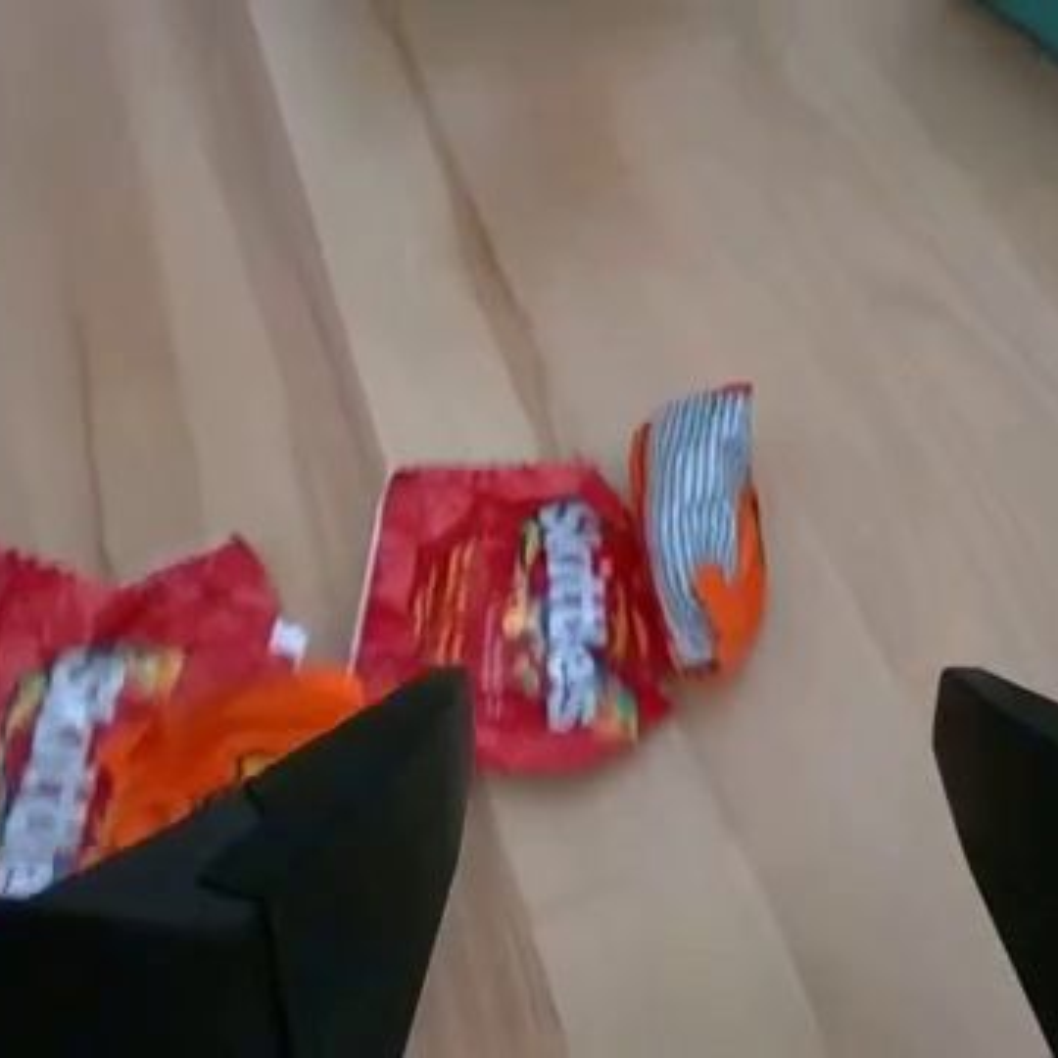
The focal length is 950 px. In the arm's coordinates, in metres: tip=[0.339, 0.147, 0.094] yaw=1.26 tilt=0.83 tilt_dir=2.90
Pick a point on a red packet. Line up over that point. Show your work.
Red packet: at (530, 648)
Going straight down, the gripper lands at: (715, 838)
Error right in the image ≈ -0.038 m
Error up in the image ≈ 0.037 m
Image right, in the arm's axes = (cos(yaw), sin(yaw)) = (cos(1.26), sin(1.26)) = (0.306, 0.952)
Image up, in the arm's axes = (-sin(yaw), cos(yaw)) = (-0.952, 0.306)
Move = error right * image right + error up * image up = -0.038 * (0.306, 0.952) + 0.037 * (-0.952, 0.306) = (-0.047, -0.025) m
Goal = tip + move = (0.339, 0.147) + (-0.047, -0.025) = (0.292, 0.122) m
Length of the move = sqrt((-0.047)^2 + (-0.025)^2) = 0.053 m
Lined up to begin with (within 0.02 m)? 0.053 >= 0.02, so no
